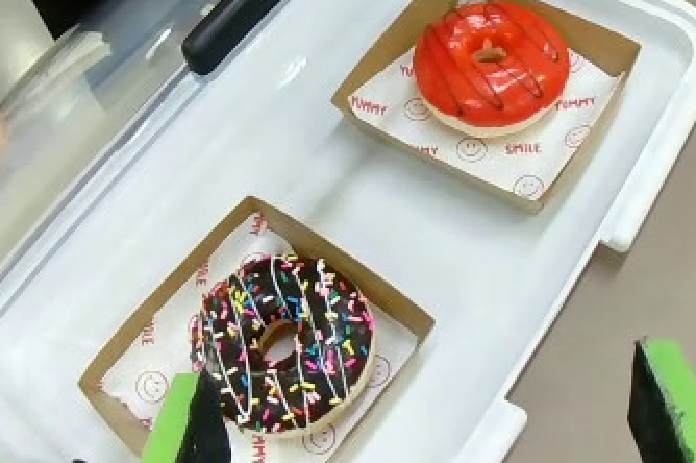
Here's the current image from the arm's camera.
the red-glazed donut at (488, 63)_width:
0.090 m
the square brown carton at (309, 245) depth value:
0.400 m
